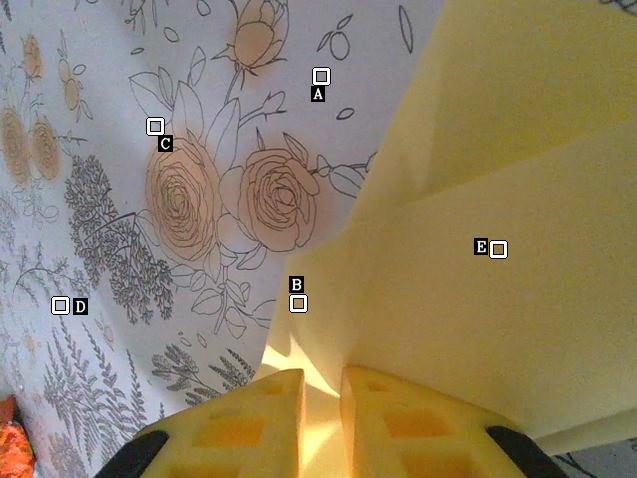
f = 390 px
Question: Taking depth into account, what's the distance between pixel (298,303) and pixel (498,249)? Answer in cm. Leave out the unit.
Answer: 4.9

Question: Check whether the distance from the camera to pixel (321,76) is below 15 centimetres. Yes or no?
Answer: Yes

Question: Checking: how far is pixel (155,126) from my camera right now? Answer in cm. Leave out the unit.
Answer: 12.3

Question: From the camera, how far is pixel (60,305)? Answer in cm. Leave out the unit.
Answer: 20.5

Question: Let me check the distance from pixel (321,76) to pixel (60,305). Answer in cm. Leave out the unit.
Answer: 19.8

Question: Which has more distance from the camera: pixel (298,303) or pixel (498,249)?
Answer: pixel (298,303)

